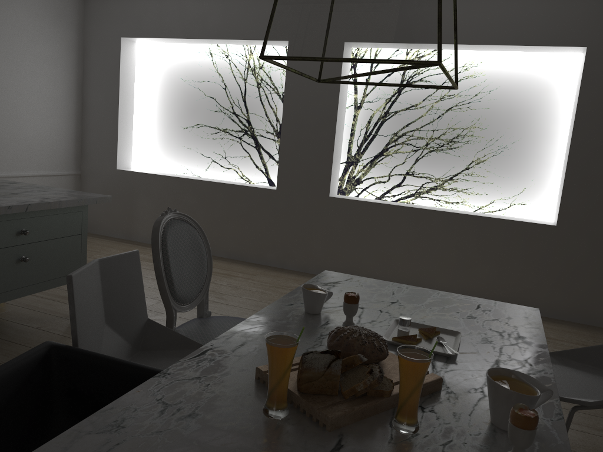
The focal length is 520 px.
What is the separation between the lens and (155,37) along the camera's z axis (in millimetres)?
4849

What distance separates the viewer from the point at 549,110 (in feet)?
13.5

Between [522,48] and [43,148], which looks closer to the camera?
[522,48]

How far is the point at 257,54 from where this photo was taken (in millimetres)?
4942

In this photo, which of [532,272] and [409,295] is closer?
[409,295]

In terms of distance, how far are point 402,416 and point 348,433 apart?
0.37 feet

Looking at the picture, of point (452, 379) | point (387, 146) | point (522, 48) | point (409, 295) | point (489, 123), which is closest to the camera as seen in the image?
point (452, 379)

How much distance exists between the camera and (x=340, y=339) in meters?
1.27

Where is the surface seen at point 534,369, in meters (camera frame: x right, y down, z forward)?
(0.63, 0.39, 1.41)

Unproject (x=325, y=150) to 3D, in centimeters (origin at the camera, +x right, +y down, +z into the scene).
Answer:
(21, -63, 438)

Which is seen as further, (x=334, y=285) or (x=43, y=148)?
(x=43, y=148)

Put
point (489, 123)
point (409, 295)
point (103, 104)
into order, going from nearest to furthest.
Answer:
point (409, 295), point (489, 123), point (103, 104)

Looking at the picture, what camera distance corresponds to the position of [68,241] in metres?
2.87

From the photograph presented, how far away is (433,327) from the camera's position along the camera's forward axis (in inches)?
63.8

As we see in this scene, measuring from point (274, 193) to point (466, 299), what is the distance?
2.77 metres

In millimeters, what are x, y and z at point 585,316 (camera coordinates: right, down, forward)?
(2075, 661, 3821)

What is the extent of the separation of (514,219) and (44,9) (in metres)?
4.42

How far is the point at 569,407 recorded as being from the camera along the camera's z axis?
97.7 inches

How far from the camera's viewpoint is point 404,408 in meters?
1.03

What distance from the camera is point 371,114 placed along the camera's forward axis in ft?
15.1

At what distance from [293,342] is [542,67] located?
3.88m

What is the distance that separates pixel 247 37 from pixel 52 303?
269cm

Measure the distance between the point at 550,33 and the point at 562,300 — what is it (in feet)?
6.32
